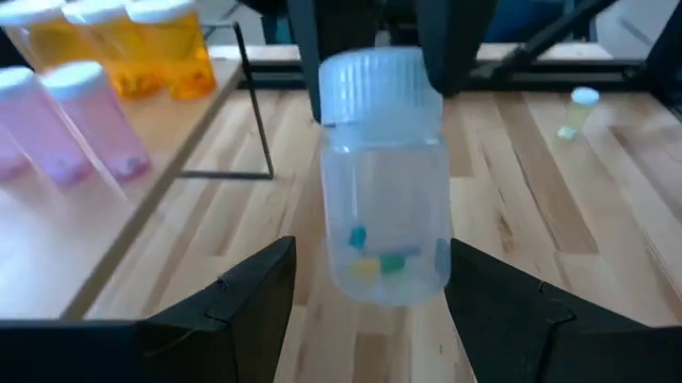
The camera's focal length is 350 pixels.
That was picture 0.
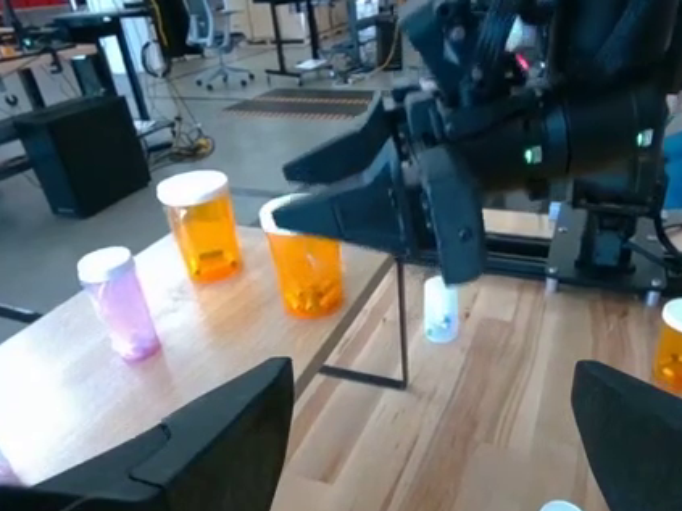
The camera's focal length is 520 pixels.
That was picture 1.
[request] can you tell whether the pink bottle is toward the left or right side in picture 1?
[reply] left
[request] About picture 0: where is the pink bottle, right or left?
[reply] left
